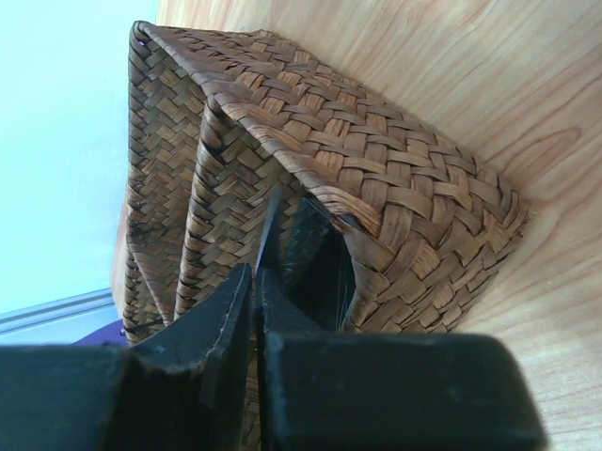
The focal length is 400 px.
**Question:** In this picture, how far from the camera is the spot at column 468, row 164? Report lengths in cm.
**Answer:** Estimated at 14.3 cm.

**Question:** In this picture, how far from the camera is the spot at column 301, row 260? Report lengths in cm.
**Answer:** Estimated at 21.8 cm.

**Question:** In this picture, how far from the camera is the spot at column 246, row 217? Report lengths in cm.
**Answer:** Estimated at 20.0 cm.

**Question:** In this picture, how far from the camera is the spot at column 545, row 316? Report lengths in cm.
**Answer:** Estimated at 14.4 cm.

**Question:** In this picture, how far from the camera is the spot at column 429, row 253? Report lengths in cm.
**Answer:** Estimated at 11.1 cm.

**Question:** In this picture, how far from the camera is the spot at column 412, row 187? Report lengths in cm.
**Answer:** Estimated at 11.9 cm.

